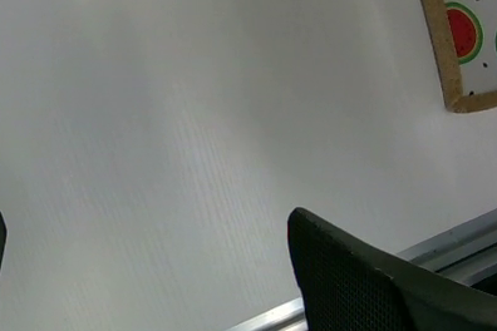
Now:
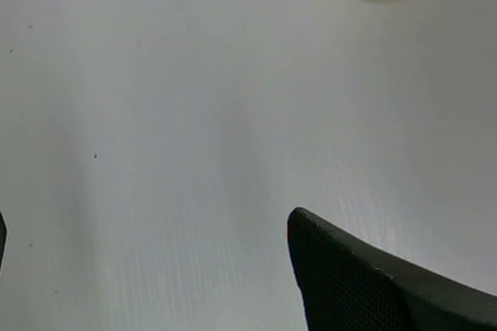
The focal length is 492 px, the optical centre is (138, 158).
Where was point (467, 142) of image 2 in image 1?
[229, 97]
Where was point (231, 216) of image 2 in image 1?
[7, 215]
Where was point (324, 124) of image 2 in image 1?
[90, 100]
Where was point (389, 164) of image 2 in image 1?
[160, 132]
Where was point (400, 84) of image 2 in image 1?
[161, 46]
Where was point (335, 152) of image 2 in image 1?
[105, 128]
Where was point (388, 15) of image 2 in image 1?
out of view
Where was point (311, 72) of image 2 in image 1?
[68, 44]
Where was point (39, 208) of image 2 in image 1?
out of view
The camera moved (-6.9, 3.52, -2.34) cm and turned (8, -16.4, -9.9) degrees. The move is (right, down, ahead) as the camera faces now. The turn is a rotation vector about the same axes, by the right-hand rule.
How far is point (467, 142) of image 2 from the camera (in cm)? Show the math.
Same point in image 1: (229, 97)
Lens distortion: too large to triangulate
Estimated depth ≈ 34.6 cm
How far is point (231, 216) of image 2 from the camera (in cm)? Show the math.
Same point in image 1: (7, 215)
Lens distortion: small
Without the rotation = (7, 215) rotated by (-8, 16.4, 9.9) degrees = (135, 272)
Shift in x = 135 − 231 = -96 px
Pixels from centre = 135 − 138 = -3 px
Depth = (focal length × move right − pixels from centre × move ahead) ÷ shift = (492 × (-6.9) − (-3) × (-2.34)) ÷ (-96) = (-3394.8 − 7.02) ÷ (-96) = -3401.82 ÷ (-96) = 35.4 cm
